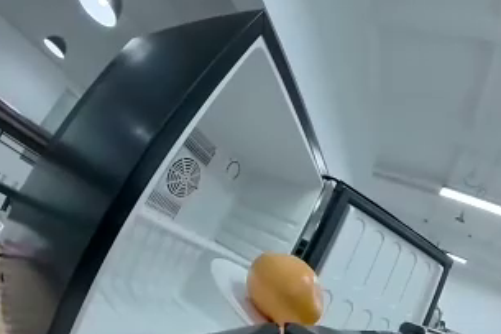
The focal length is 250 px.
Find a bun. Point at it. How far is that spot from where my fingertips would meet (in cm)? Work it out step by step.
Where the fingertips would meet: at (295, 313), depth ≈ 11.0 cm
Bun: at (286, 288), depth ≈ 23.7 cm
Forward = object depth - fingertip depth = 23.7 - 11.0 = 12.7 cm
Right of the fingertips ≈ 0.0 cm
Down from the fingertips ≈ 3.5 cm
Straight-line distance = √(forward² + right² + down²) = √(12.7² + 0.0² + 3.5²) = 13.2 cm
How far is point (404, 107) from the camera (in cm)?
309.7
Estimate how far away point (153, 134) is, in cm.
21.0
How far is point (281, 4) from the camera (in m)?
1.30
